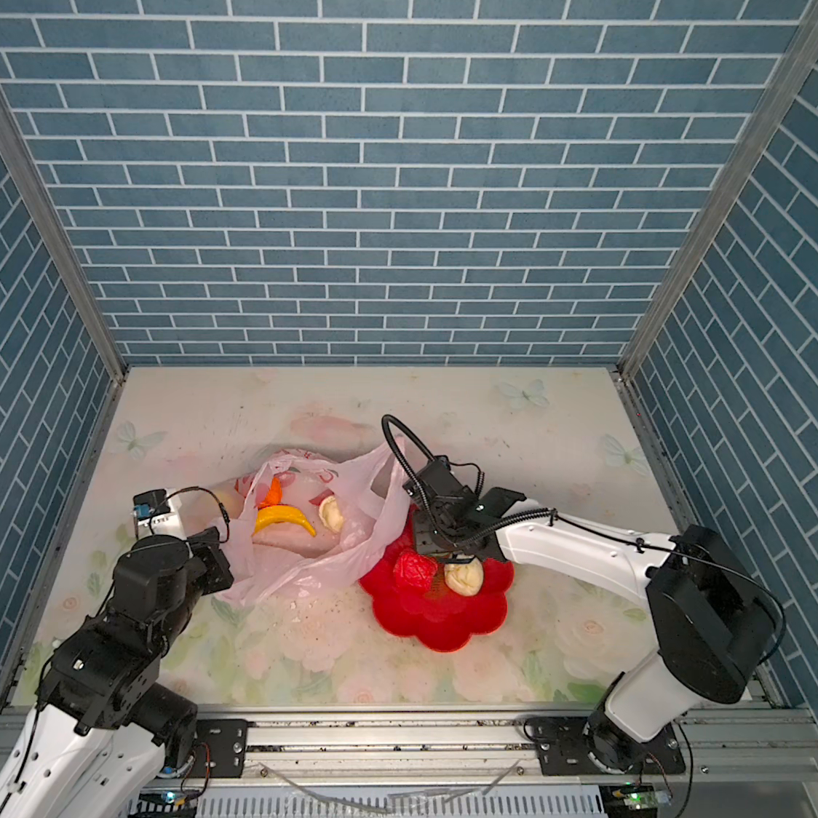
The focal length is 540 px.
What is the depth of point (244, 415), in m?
1.15
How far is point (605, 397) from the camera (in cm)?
120.8
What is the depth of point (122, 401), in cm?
117.7
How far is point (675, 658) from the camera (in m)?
0.48
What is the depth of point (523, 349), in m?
1.25
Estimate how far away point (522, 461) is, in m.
1.08
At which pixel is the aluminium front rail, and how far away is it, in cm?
(209, 749), 74.5 cm
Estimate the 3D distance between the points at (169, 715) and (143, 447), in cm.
56.5
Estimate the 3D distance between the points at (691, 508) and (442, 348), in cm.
60.1
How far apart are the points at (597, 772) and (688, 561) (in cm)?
41.5
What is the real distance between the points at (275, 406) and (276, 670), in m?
0.54
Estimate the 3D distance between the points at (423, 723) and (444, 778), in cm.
7.3
